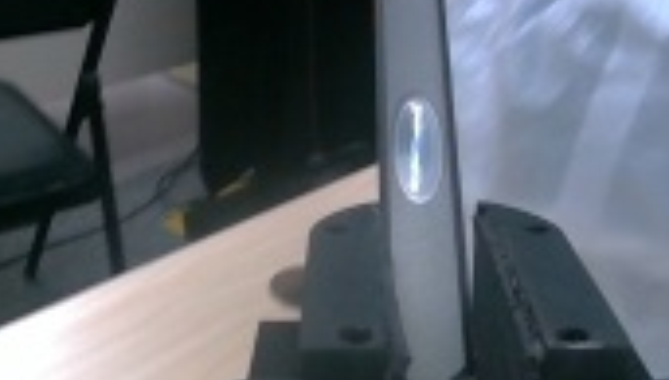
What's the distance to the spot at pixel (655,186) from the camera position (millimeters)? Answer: 160
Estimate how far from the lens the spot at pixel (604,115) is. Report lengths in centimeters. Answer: 16.3
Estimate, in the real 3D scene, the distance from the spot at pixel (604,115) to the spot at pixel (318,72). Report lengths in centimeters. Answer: 158.7
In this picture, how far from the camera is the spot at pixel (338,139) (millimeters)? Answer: 1754
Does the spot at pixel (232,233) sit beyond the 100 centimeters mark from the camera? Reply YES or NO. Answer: NO
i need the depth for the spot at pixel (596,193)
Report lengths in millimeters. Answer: 166
